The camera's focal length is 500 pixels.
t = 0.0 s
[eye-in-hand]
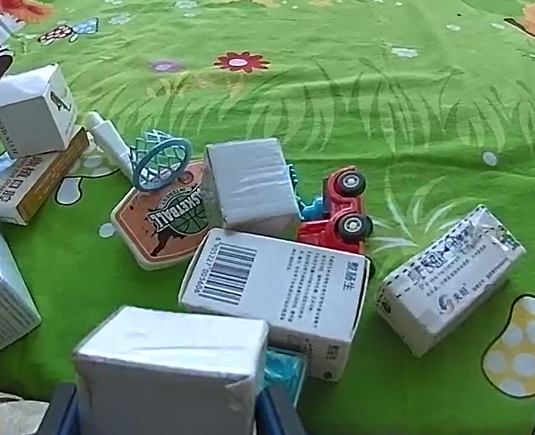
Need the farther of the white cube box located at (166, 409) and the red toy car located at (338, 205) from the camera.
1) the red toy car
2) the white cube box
1
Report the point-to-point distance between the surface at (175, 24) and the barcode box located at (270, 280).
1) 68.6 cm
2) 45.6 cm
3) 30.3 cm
3
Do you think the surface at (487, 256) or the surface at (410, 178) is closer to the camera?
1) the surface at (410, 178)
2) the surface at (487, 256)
2
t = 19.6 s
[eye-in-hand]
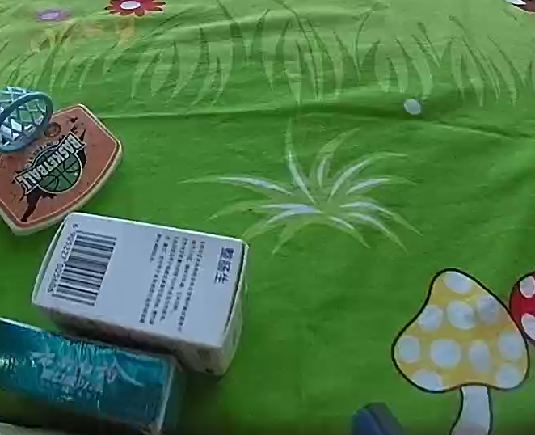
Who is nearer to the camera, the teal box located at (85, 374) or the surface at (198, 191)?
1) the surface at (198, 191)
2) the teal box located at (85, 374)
2
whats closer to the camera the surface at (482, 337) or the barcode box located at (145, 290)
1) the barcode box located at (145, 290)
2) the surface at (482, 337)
1
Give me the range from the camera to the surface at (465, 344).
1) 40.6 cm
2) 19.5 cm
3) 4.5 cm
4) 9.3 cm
2
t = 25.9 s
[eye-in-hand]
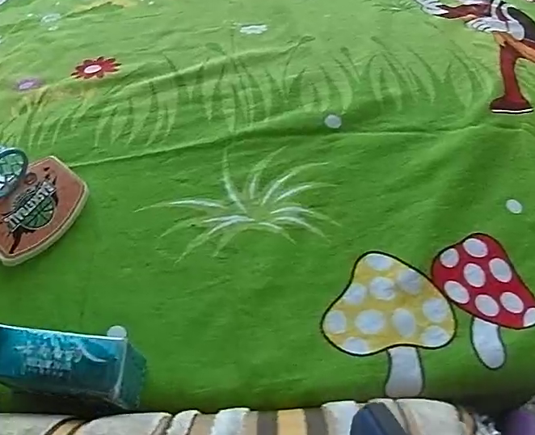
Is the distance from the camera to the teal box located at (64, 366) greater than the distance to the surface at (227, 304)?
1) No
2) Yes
1
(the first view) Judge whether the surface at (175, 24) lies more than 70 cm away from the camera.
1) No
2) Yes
1
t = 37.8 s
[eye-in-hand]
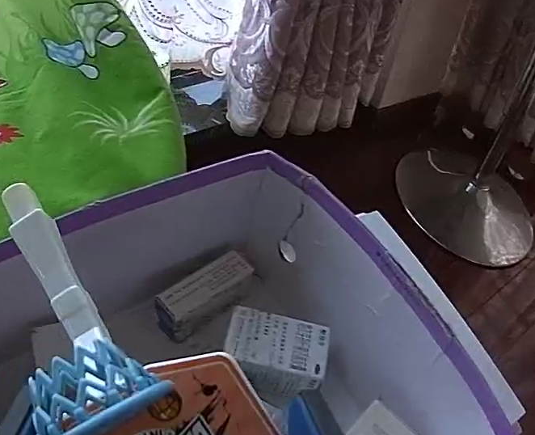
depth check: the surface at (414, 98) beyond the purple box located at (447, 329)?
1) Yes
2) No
1
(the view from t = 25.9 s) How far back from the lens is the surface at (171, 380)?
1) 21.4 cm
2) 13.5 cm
1
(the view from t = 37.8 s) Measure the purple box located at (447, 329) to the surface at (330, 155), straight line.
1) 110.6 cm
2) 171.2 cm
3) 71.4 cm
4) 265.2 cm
1
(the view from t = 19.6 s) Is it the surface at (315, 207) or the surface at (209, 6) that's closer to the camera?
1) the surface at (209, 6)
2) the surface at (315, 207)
2
